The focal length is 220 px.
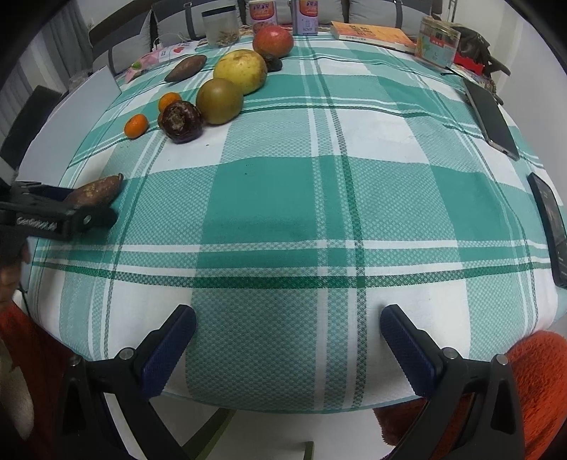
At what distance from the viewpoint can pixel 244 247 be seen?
13.0 centimetres

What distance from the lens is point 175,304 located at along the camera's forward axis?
11.8 centimetres

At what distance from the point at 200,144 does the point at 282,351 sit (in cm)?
18.1

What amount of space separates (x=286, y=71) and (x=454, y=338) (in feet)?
1.14

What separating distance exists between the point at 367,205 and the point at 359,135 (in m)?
0.08

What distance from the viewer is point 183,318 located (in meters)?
0.10

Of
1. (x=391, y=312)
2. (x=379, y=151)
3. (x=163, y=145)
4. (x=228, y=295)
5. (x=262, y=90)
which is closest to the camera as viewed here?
(x=391, y=312)

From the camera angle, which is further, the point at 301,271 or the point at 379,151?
the point at 379,151

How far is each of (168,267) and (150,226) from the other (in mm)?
40

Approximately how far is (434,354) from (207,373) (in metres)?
0.11

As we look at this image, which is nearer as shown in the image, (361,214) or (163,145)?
(361,214)

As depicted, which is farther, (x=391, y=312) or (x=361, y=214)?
(x=361, y=214)

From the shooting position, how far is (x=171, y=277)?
4.92 inches

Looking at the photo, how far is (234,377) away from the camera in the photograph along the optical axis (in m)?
0.10

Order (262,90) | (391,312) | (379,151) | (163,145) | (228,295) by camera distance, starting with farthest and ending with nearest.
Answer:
(262,90), (163,145), (379,151), (228,295), (391,312)

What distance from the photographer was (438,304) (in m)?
0.11

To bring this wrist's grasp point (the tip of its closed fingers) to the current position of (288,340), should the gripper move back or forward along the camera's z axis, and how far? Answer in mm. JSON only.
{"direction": "back", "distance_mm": 22}

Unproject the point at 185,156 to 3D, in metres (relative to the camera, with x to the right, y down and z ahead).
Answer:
(-0.091, -0.078, 0.170)

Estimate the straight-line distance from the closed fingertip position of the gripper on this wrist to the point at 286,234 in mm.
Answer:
42

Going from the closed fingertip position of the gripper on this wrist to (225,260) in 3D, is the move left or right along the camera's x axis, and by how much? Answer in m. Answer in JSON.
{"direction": "left", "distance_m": 0.037}

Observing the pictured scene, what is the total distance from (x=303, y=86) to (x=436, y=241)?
0.723 ft

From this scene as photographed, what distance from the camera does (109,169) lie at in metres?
0.18

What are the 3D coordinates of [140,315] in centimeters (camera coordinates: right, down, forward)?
(-9.7, 4.8, 11.5)

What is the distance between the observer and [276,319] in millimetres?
112

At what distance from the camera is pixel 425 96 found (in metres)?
0.20

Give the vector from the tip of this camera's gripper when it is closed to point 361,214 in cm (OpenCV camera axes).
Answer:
(4.7, -5.5, 0.5)

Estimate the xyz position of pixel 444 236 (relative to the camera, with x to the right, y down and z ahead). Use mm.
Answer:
(111, -5, 124)
